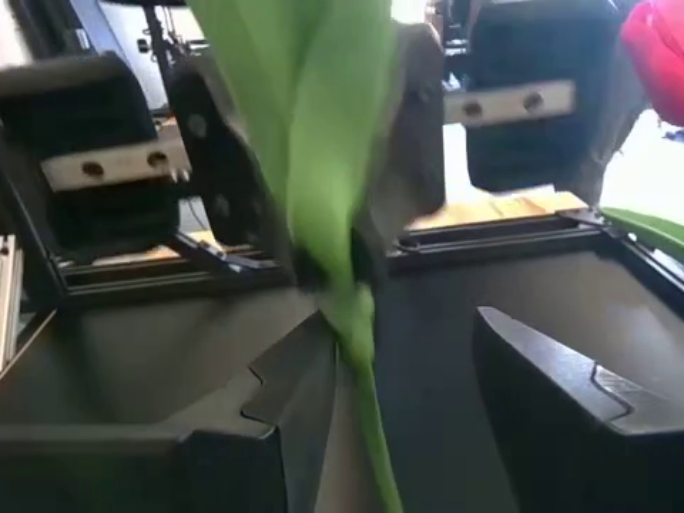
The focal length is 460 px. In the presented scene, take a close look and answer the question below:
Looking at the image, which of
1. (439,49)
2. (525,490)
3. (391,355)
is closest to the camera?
(525,490)

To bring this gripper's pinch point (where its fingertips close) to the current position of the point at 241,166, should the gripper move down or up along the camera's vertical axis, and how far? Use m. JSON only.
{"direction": "up", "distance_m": 0.043}

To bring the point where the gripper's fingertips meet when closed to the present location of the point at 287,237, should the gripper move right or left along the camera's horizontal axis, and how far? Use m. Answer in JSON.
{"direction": "left", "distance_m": 0.028}

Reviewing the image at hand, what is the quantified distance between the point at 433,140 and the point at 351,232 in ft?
0.195

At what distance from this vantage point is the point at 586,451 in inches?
2.38

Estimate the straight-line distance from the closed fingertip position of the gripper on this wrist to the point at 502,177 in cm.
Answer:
8.1

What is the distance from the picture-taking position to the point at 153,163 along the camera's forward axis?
148 millimetres

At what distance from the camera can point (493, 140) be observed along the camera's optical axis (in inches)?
6.13

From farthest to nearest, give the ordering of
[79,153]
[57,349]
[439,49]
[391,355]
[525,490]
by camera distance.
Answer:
1. [57,349]
2. [391,355]
3. [79,153]
4. [439,49]
5. [525,490]

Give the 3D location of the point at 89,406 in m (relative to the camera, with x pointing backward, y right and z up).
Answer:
(-0.447, -0.235, -0.140)

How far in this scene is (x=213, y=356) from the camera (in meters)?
0.490

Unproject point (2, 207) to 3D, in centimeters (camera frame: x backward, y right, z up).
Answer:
(-52.6, -36.9, 5.4)

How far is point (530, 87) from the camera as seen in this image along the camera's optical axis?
0.474 ft

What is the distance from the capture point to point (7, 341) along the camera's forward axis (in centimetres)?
52.6

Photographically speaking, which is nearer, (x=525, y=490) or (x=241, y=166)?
(x=525, y=490)

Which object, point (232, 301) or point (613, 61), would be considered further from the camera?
point (232, 301)

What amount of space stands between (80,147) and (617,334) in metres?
0.479

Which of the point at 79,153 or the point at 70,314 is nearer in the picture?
the point at 79,153

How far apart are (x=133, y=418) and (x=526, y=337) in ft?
1.399

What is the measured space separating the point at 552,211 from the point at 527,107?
0.568 m

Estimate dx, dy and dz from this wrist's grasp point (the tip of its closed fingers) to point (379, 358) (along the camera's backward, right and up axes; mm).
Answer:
(-350, 20, -83)

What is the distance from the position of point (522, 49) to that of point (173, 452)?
0.488 ft

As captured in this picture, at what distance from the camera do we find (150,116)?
0.148 meters

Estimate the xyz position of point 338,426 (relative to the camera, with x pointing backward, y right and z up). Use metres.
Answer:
(-0.389, -0.002, -0.142)

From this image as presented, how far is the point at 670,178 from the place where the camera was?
260.4cm

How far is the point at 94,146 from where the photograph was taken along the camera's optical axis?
0.477 feet

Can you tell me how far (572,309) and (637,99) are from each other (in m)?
0.390
